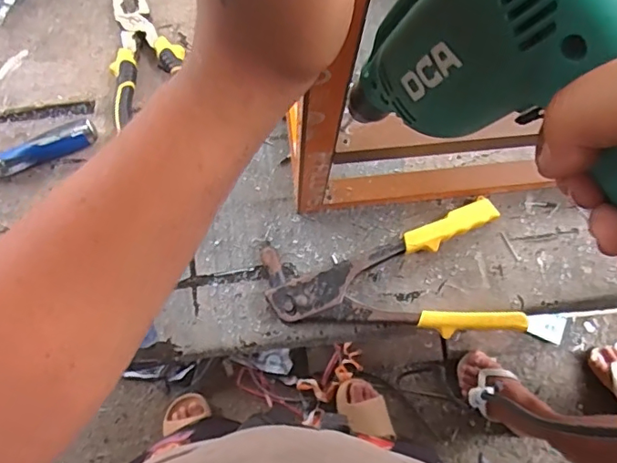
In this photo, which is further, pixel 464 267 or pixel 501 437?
pixel 501 437

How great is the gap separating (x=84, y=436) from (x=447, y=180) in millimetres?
1065

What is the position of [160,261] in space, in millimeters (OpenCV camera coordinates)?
(-62, 13, 225)

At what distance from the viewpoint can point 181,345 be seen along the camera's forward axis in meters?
0.515

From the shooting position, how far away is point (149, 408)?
124.5 centimetres

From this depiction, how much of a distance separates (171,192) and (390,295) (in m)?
0.362

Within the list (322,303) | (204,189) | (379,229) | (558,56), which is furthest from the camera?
(379,229)

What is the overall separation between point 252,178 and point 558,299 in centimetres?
33.7

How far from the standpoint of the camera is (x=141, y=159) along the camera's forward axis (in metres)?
0.203

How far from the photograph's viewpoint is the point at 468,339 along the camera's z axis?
1286mm

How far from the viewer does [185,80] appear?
0.653ft

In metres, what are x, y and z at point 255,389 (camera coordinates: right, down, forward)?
(-0.127, 0.379, 1.278)

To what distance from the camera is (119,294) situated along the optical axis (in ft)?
0.725

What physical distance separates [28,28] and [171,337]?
395 millimetres

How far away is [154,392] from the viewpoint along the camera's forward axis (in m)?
1.247

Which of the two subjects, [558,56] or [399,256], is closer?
[558,56]

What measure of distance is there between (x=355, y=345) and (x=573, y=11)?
1.157 m

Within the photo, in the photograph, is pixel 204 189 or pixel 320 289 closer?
pixel 204 189

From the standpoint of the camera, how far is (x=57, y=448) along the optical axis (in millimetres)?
244

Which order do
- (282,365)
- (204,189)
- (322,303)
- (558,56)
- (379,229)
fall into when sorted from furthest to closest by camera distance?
(282,365)
(379,229)
(322,303)
(204,189)
(558,56)

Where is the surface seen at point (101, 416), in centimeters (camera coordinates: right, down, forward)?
(-47.7, 42.7, 122.7)

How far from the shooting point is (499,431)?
4.240ft

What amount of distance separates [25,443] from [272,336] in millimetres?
308
